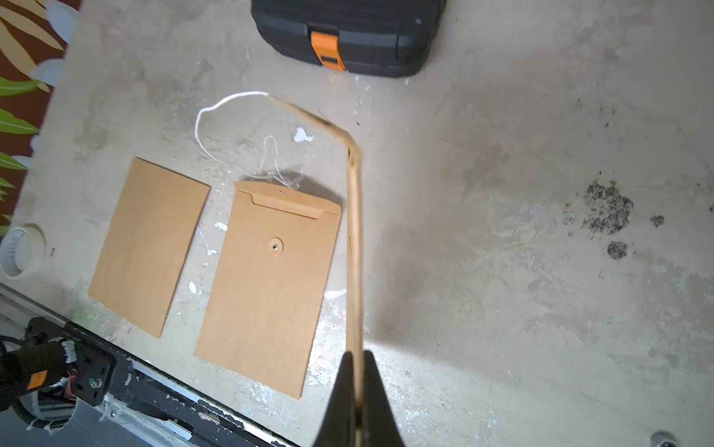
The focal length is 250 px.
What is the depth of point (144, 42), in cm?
46.5
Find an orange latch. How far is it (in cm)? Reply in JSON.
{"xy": [323, 41], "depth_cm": 31.5}
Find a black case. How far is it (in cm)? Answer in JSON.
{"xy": [385, 31], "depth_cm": 29.0}
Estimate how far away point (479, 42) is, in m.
0.33
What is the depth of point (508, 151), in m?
0.31
